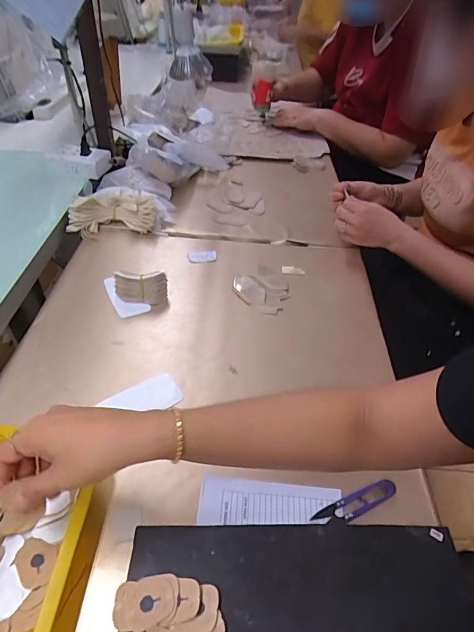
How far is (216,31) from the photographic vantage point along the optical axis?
5.314 feet

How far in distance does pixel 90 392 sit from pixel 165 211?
1.363 ft

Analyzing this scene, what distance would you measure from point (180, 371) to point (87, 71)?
2.112 ft

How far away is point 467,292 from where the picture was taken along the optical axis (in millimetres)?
673

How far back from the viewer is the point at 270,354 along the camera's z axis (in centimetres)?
58.5

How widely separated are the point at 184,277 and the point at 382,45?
0.921 meters

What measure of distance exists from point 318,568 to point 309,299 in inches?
15.59

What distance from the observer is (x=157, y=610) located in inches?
13.26

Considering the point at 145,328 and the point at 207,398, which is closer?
the point at 207,398

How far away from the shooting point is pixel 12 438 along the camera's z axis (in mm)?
319

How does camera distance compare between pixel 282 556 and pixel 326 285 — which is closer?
pixel 282 556

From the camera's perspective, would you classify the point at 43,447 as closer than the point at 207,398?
Yes

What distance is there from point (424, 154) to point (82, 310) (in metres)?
1.020

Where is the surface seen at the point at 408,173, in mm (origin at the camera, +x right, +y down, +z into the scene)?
(508, -421, 1214)

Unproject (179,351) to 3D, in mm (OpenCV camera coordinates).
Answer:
(-81, 51, 581)

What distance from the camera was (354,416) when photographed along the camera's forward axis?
35.2 cm

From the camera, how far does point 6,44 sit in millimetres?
992

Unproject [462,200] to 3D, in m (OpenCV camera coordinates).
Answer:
(0.360, -0.184, 0.656)

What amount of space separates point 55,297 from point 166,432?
433mm

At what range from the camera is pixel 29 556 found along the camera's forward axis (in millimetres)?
373

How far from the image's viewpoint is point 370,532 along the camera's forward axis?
39.4cm

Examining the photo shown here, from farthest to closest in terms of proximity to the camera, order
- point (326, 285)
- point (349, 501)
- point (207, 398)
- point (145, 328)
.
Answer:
point (326, 285)
point (145, 328)
point (207, 398)
point (349, 501)

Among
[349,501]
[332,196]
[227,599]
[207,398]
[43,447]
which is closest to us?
[43,447]
